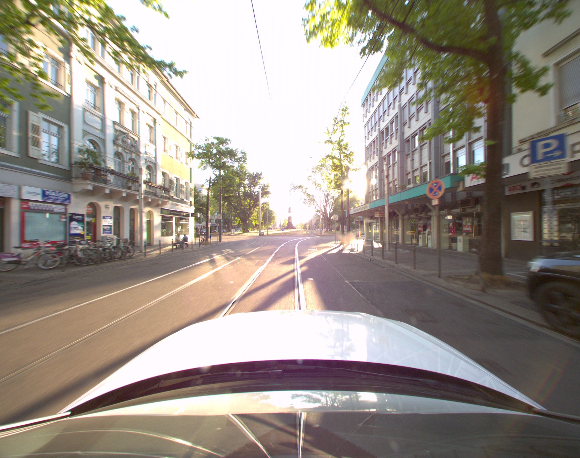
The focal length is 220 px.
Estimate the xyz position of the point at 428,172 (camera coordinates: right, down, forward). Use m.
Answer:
(9.89, -4.04, 15.97)

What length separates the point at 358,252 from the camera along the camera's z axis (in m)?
14.9

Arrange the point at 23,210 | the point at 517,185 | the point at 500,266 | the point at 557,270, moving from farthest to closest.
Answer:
the point at 23,210, the point at 517,185, the point at 500,266, the point at 557,270

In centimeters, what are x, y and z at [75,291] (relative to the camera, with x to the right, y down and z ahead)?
(-563, 162, 558)

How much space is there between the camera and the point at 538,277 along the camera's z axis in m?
3.60

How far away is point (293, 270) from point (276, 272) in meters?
0.78

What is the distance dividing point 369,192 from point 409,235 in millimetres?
10684

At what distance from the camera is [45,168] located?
1193 cm

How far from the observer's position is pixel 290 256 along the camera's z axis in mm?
12218

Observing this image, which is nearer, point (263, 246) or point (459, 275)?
point (459, 275)

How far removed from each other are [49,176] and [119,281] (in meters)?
10.9

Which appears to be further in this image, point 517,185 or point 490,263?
point 517,185

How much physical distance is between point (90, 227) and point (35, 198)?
425 centimetres

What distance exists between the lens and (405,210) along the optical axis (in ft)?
63.0

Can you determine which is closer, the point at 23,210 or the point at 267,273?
the point at 267,273

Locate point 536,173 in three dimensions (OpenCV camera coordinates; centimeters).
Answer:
(598, -133, 537)

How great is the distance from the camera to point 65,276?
7770mm

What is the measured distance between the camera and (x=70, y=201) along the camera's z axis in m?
13.1

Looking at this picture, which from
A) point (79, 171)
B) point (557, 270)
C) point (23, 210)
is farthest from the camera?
point (79, 171)

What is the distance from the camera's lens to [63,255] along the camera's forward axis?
8.35 m

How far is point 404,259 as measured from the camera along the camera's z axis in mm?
10762

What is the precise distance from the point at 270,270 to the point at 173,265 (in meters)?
4.59

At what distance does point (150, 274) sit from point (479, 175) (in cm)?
1087
